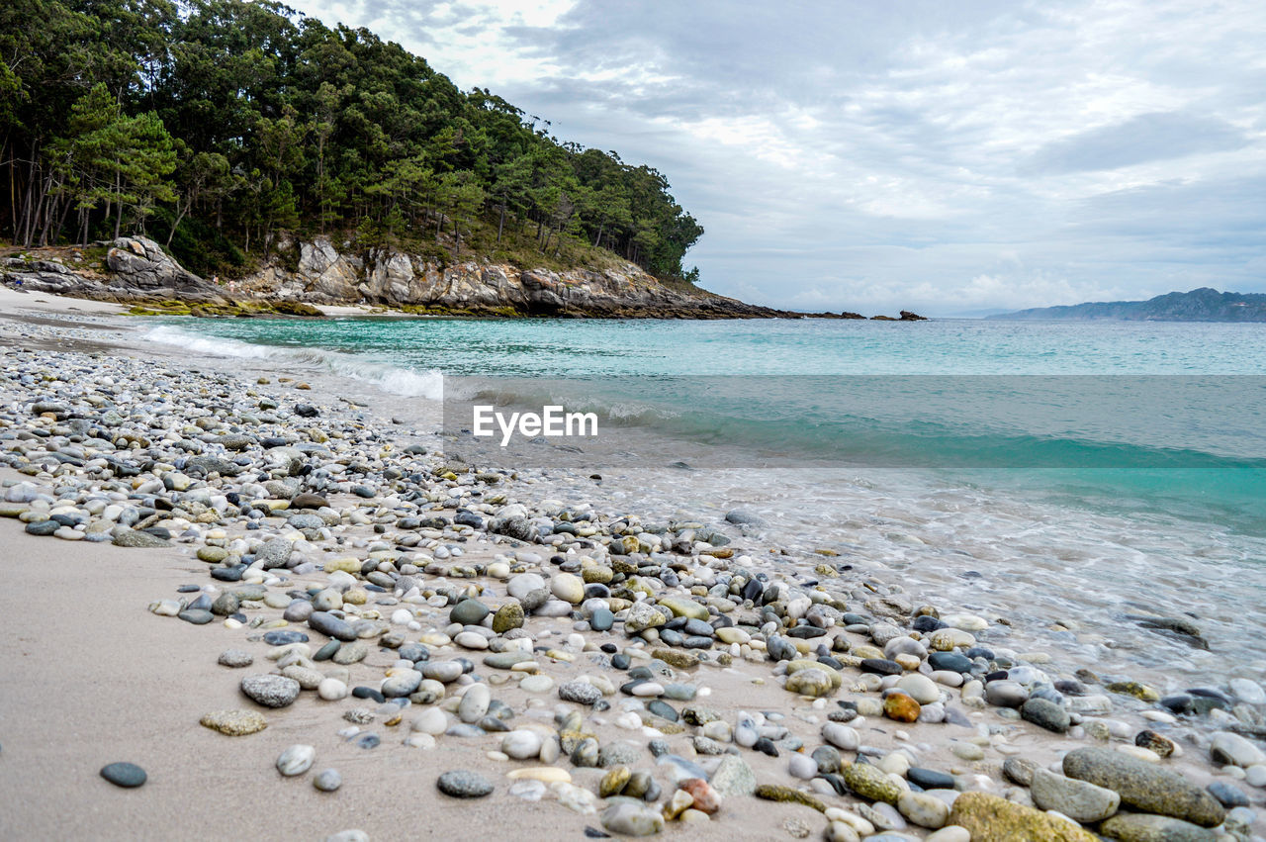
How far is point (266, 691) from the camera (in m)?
2.227
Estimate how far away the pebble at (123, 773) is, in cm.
164.0
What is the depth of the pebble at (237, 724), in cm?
201.4
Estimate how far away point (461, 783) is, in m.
1.848
